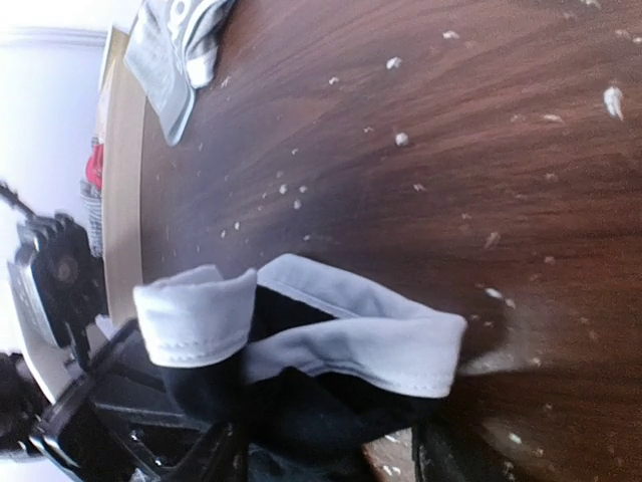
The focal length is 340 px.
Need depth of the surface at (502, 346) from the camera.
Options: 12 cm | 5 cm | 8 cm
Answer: 8 cm
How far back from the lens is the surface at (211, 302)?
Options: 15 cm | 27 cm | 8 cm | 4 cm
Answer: 8 cm
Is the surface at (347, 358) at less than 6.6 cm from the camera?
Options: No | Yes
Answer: No
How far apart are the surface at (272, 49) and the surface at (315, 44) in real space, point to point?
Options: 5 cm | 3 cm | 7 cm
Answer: 3 cm
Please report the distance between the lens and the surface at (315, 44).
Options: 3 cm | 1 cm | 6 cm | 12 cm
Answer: 12 cm
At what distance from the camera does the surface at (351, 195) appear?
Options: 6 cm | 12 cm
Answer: 12 cm
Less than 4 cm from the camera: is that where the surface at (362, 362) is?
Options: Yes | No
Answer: No
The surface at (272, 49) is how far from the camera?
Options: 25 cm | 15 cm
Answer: 15 cm
